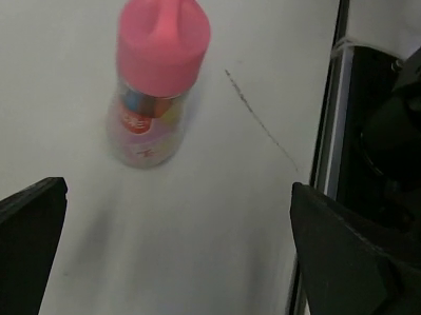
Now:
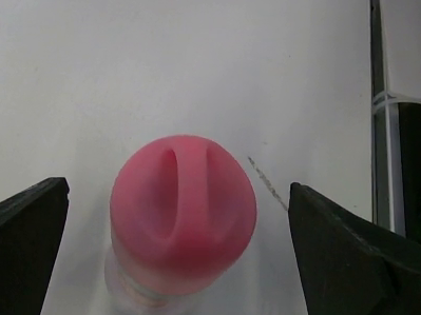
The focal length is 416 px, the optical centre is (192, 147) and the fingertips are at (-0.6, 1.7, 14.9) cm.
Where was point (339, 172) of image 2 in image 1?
[297, 91]
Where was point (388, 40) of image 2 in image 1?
out of view
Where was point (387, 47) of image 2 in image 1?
[352, 2]
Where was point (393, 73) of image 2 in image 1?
[353, 21]
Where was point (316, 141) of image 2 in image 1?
[281, 66]
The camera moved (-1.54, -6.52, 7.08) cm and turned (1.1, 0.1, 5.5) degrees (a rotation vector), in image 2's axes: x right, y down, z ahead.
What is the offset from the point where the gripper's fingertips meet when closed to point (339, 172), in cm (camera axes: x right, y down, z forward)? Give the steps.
Match in image 1: (297, 91)
Lens distortion: small
Corrected for the turn = (297, 91) rotated by (-1.1, -0.1, -5.5) degrees = (291, 89)
Shift in y = 89 - 172 = -83 px
Pixels from centre = 89 - 147 = -58 px
Depth = (focal length * move down - pixels from centre * move ahead) / shift = (416 * (-6.52) - (-58) * 7.08) / (-83) = (-2712.32 - (-410.64)) / (-83) = -2301.68 / (-83) = 27.7 cm
Right of the camera = (x - centre x) * depth / focal length = (339 - 192) * 27.7 / 416 = 9.8 cm
Down from the camera = (y - centre y) * depth / focal length = (172 - 147) * 27.7 / 416 = 1.7 cm
From the fingertips = (right, down, depth) - fingertips = (9.8, 1.7, 27.7) - (-0.6, 1.7, 14.9) = (10.4, 0.0, 12.8) cm
Between the fingers? no
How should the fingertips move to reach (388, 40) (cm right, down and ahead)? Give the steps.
Match in image 1: out of view, so can't triangulate
Depth by eye ~ 32.7 cm
Right of the camera ~ 15.6 cm
Down from the camera ~ -8.5 cm
From the fingertips = (right, down, depth) - fingertips = (15.6, -8.5, 32.7) - (-0.6, 1.7, 14.9) = (16.2, -10.2, 17.8) cm
Between the fingers? no
